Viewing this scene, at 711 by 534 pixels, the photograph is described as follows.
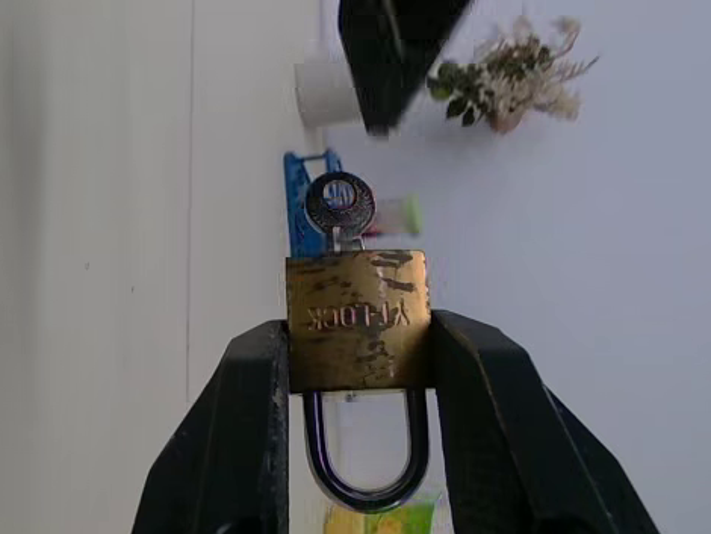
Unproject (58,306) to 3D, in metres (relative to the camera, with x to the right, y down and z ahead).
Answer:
(-0.092, 0.012, 0.177)

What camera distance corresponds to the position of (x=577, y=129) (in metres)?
0.750

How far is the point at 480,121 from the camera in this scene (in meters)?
0.759

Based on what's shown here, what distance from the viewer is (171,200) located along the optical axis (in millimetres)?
273

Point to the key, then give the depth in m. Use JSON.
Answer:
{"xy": [338, 208], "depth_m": 0.110}

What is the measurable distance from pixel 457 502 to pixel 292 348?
0.035 m

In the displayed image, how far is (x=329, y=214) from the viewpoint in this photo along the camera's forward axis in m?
0.110

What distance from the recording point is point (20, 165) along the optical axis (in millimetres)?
166

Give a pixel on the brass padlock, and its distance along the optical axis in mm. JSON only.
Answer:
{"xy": [357, 318], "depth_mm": 99}

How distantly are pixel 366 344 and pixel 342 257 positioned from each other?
0.015m

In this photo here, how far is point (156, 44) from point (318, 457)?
0.231 metres

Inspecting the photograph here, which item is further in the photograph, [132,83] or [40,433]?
[132,83]

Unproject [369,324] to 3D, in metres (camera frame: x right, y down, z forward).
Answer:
(0.002, 0.009, 0.099)

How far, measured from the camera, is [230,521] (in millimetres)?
59

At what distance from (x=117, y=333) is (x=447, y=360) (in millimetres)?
157

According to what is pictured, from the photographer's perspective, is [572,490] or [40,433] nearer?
[572,490]

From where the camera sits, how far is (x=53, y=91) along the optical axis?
0.604 ft

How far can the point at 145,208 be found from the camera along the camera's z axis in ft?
0.801

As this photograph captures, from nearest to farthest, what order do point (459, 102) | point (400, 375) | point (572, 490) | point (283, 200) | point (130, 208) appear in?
point (572, 490)
point (400, 375)
point (130, 208)
point (283, 200)
point (459, 102)
